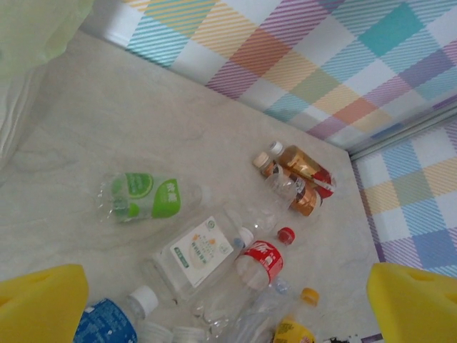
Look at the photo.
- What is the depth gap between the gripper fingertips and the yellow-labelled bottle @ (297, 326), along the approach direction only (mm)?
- In the pointing direction, the distance still to close between the jaws and the yellow-labelled bottle @ (297, 326) is 208mm.
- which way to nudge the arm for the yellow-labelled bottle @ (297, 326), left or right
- To grasp the yellow-labelled bottle @ (297, 326), the jaws have to slide right.
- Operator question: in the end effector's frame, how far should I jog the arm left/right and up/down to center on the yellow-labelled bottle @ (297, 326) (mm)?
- Aligning the claw with the yellow-labelled bottle @ (297, 326) in the gripper's frame takes 110mm right and 323mm down.
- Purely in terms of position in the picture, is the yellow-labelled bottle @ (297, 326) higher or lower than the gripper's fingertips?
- The yellow-labelled bottle @ (297, 326) is lower in the picture.
